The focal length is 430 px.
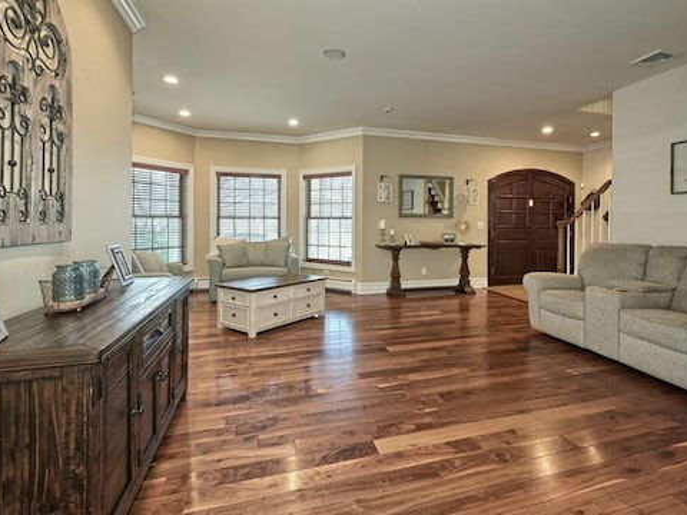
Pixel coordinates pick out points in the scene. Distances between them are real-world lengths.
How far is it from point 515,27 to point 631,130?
210 centimetres

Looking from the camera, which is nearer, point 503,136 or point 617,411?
point 617,411

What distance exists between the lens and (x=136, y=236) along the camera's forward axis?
6533 mm

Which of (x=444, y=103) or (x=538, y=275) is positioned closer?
(x=538, y=275)

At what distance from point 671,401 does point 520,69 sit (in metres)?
3.15

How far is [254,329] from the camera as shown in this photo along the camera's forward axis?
4.35 metres

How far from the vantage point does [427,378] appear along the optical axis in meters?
3.16

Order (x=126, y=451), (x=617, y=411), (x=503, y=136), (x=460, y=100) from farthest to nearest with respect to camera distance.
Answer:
(x=503, y=136) → (x=460, y=100) → (x=617, y=411) → (x=126, y=451)

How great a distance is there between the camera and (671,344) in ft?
9.17

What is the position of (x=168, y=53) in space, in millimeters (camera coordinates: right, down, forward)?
(-1563, -1836, 4018)

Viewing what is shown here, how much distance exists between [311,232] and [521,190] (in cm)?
389

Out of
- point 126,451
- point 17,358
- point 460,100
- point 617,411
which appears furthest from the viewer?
point 460,100

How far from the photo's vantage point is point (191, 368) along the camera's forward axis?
3.46 meters

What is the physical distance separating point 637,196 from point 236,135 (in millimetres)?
5847

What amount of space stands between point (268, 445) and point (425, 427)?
86 cm

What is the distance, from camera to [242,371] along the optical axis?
3374 millimetres

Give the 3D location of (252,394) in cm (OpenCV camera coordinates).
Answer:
(-59, 91, 293)

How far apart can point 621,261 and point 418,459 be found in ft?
10.3

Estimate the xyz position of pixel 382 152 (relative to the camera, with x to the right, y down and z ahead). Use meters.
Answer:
(0.65, -1.70, 6.95)

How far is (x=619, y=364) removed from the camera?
340 cm

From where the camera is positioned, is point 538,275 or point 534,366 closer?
point 534,366

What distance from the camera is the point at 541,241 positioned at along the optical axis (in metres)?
7.80

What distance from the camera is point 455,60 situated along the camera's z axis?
3.95 meters
